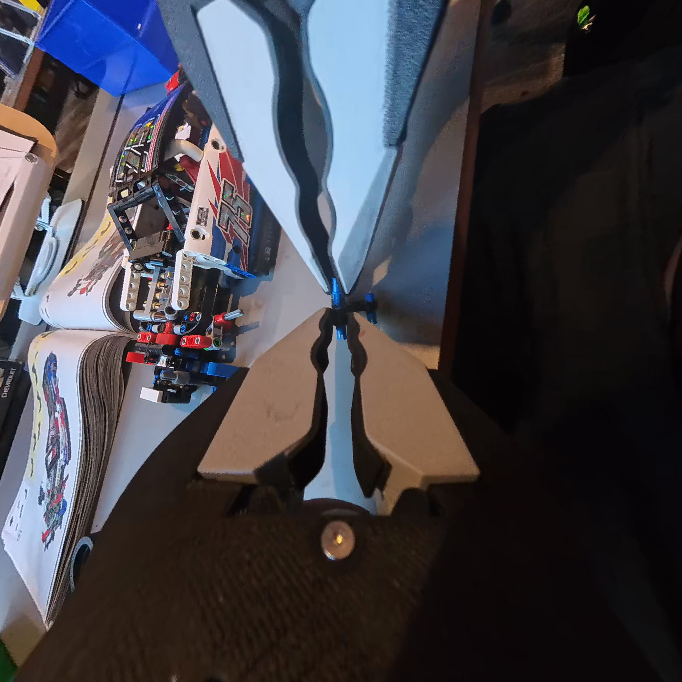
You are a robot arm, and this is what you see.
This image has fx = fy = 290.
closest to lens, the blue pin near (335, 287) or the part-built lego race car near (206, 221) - The blue pin.
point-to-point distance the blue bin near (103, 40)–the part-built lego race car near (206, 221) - 41 centimeters.
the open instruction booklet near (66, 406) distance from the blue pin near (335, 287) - 30 centimeters.
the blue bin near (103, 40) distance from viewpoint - 36 centimeters.
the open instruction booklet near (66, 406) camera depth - 27 centimeters.
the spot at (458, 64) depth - 16 centimeters.
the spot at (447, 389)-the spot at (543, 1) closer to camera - The spot at (447, 389).
